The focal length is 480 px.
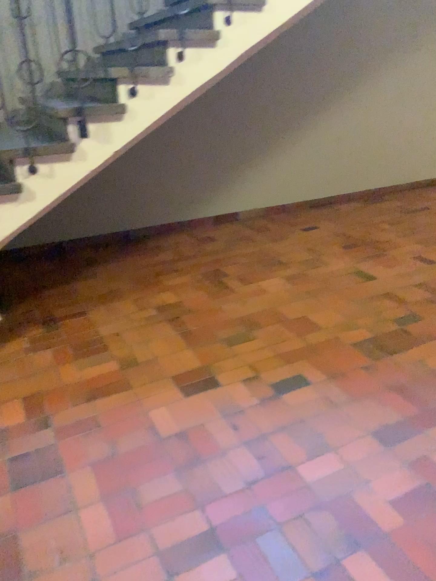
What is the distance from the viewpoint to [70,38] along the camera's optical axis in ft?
12.3

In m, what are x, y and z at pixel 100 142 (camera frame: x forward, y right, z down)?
(2.56, -0.62, -0.75)

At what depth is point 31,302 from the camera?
134 inches

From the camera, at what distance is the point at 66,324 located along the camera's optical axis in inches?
121

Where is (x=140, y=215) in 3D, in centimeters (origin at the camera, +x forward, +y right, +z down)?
(468, -74, -67)

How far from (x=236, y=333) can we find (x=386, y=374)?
88 cm

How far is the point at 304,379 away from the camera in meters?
2.47

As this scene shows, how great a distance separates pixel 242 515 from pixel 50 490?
0.75m

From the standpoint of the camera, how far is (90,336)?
9.63 feet

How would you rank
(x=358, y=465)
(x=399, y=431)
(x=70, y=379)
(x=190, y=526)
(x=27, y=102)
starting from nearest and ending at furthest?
(x=190, y=526) < (x=358, y=465) < (x=399, y=431) < (x=70, y=379) < (x=27, y=102)

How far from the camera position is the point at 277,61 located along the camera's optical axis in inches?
178

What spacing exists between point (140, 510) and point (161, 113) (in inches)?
78.2

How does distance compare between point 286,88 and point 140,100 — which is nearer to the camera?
point 140,100

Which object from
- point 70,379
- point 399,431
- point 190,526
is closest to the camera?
point 190,526

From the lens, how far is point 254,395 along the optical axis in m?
2.37

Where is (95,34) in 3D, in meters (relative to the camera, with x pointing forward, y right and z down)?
(3.68, -0.93, -1.91)

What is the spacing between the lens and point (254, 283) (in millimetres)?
3576

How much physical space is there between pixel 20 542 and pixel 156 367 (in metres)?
1.11

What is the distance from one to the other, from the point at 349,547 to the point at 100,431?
3.71 feet

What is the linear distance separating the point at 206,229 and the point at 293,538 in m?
3.42

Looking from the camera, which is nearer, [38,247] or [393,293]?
[393,293]

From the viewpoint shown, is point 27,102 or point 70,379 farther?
point 27,102

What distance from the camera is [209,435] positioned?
2107 mm
